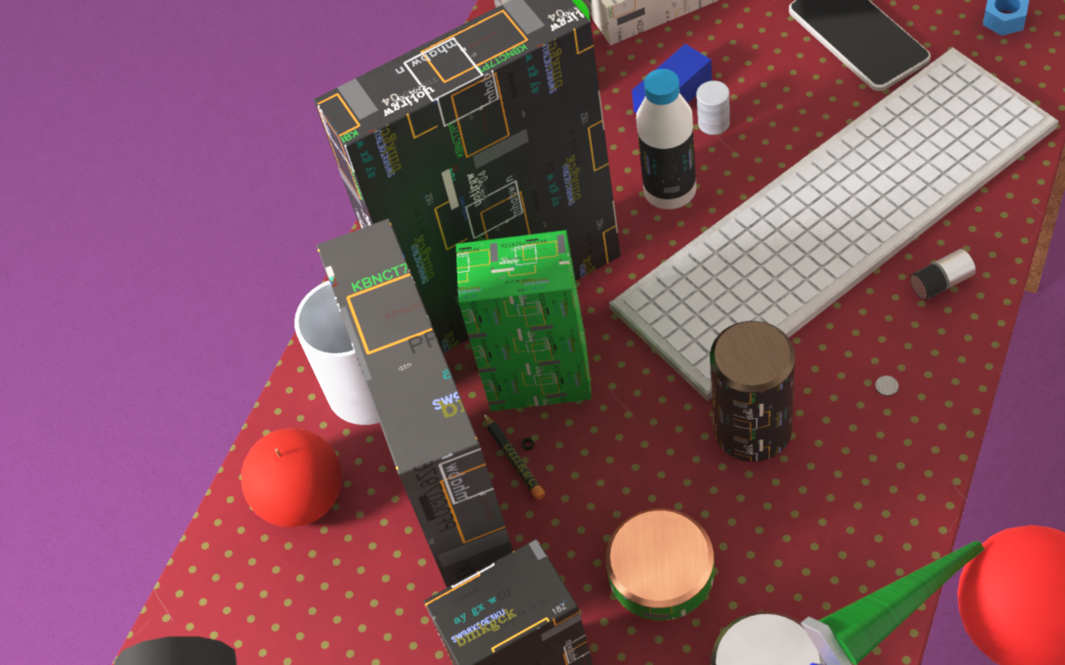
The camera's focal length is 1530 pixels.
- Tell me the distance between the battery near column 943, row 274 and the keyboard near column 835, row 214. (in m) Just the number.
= 0.12
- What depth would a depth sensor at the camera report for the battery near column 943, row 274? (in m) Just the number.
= 1.32
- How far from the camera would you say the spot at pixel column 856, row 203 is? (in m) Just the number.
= 1.38
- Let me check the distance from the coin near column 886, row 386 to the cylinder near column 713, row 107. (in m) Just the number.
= 0.32
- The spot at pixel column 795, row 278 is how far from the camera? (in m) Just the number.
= 1.34
